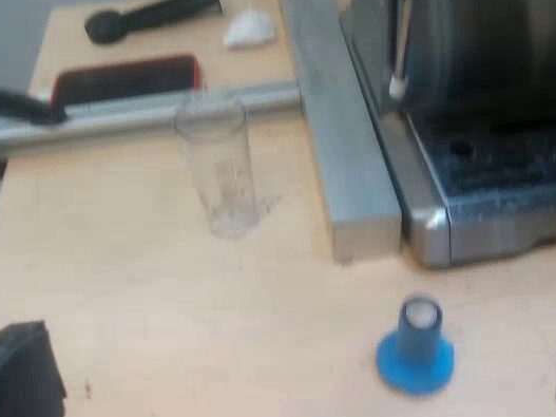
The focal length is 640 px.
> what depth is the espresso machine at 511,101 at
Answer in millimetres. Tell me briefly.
Approximately 518 mm.
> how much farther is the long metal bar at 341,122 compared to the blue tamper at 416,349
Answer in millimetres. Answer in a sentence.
It's 131 mm farther away.
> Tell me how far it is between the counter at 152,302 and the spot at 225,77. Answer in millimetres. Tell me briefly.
Straight line: 283 mm.
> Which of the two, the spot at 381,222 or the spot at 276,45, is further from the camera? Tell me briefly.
Farther: the spot at 276,45
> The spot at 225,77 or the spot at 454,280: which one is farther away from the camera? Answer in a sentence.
The more distant is the spot at 225,77.
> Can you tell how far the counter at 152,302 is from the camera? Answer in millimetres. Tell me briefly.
484 mm from the camera.
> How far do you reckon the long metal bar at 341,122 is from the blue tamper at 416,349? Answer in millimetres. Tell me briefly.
Around 208 mm.
